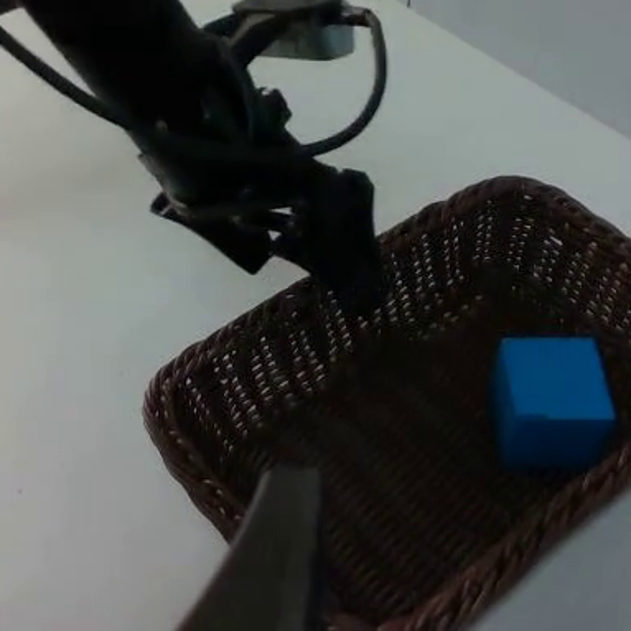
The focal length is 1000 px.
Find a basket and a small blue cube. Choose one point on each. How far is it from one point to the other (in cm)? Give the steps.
Basket: pixel (376, 399), depth ≈ 57.5 cm
Small blue cube: pixel (552, 404), depth ≈ 50.5 cm
Difference in the image plane ≈ 8.3 cm
Depth difference = 57.5 - 50.5 = 7.0 cm
Distance = √(difference in the image plane² + depth difference²) = √(8.3² + 7.0²) = 10.9 cm
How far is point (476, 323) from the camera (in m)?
0.616
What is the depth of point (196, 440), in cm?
52.0
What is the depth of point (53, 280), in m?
0.652
